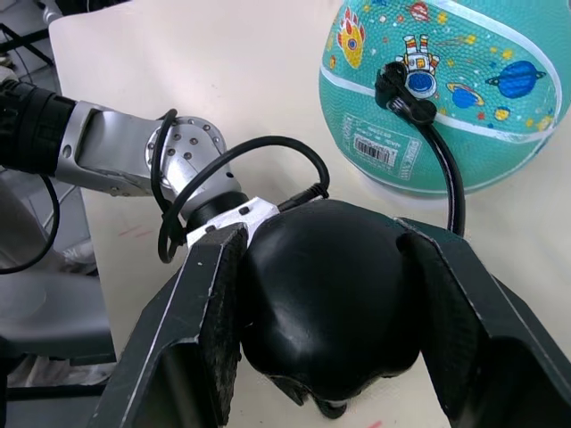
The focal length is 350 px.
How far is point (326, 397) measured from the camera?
68 mm

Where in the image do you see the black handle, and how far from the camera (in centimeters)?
(331, 303), 7.1 centimeters

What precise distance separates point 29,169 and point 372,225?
0.24m

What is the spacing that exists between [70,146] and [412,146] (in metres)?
0.22

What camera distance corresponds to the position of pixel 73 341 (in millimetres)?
383

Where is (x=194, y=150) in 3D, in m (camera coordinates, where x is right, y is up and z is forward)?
(-0.063, 0.042, 0.246)

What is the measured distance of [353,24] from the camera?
0.703 ft

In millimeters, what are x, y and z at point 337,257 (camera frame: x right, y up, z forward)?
(12, -10, 77)

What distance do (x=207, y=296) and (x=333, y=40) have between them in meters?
0.22

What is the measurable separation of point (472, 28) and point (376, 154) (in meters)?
0.08

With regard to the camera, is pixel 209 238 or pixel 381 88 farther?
pixel 381 88

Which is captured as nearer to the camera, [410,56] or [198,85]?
[410,56]

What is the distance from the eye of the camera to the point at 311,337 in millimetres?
69

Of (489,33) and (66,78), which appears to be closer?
(489,33)

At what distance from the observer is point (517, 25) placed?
167 mm

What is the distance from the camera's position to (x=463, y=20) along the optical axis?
17.2cm

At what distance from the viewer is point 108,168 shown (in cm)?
23.6

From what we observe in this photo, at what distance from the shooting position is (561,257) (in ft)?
0.87
